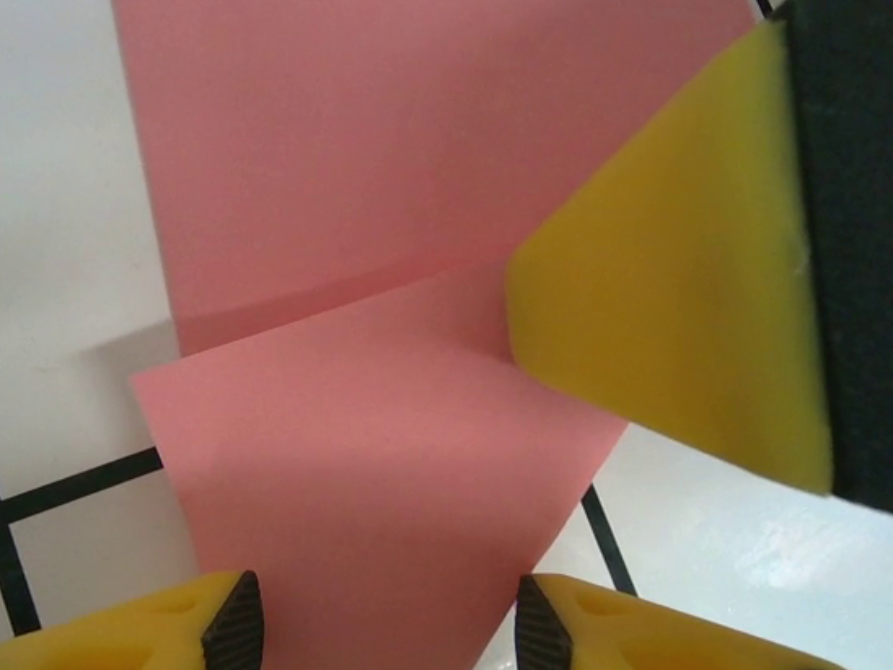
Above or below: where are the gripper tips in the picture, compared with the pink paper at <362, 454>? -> below
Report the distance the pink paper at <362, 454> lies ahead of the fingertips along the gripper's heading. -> 2.5 cm
